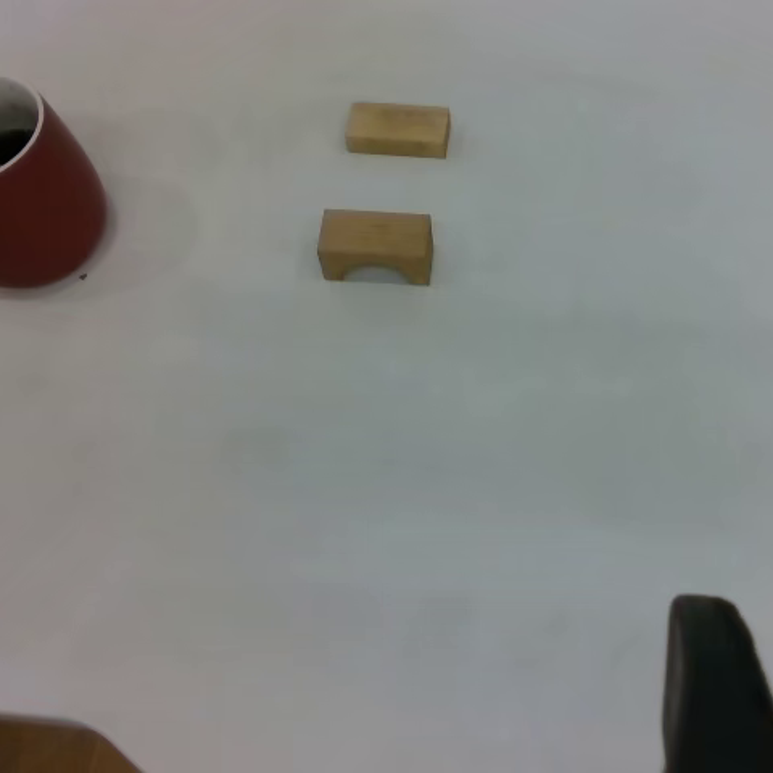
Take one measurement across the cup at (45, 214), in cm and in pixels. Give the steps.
Actual span ≈ 10.1 cm
Edge pixels: (45, 102), (45, 284)
Span in the image = 284 - 102 = 182 px
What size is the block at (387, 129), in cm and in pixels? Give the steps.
Actual span ≈ 6.2 cm
Edge pixels: (348, 127), (448, 133)
Span in the image = sqrt((448 - 348)^2 + (133 - 127)^2) = 100 px
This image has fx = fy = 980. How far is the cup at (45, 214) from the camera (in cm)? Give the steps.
Depth = focal length * actual span / span in the image = 980 * 10.1 / 182 = 54.4 cm
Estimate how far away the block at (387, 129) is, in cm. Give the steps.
Depth = focal length * actual span / span in the image = 980 * 6.2 / 100 = 60.8 cm
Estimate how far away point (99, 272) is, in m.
0.566
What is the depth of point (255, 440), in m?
0.516
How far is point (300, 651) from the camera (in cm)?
46.3
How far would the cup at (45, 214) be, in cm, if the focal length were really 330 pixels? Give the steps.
Depth = focal length * actual span / span in the image = 330 * 10.1 / 182 = 18.3 cm
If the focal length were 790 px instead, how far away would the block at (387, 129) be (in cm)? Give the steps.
Depth = focal length * actual span / span in the image = 790 * 6.2 / 100 = 49.0 cm
